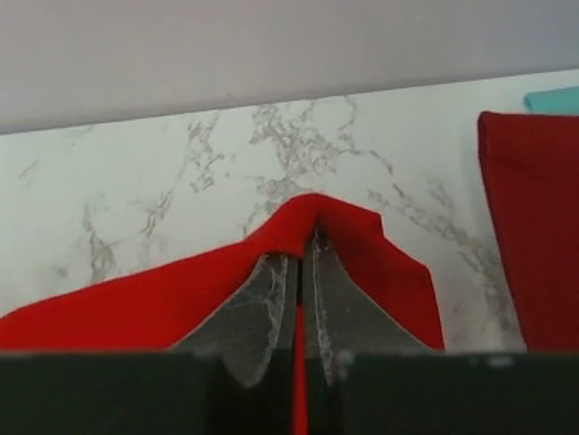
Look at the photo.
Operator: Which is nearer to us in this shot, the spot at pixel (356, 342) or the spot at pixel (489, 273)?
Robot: The spot at pixel (356, 342) is nearer.
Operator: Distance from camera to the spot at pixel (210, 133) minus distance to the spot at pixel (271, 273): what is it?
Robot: That's about 20.2 cm.
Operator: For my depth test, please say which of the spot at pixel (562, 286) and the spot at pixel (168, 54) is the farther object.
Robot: That's the spot at pixel (168, 54).
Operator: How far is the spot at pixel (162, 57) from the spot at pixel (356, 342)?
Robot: The distance is about 24.0 cm.
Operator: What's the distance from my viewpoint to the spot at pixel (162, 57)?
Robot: Somewhere near 29.1 cm.
